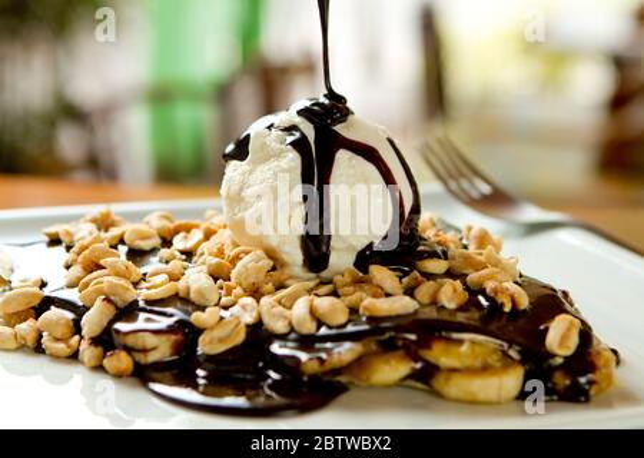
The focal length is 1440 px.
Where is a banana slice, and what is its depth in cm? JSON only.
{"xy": [480, 384], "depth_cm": 38.6}
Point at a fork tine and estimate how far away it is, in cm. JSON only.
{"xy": [444, 173], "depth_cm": 58.9}
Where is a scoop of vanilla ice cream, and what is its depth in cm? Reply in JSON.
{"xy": [282, 199], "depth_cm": 43.7}
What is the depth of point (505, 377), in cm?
38.6
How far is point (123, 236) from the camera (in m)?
0.476
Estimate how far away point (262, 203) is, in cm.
44.0
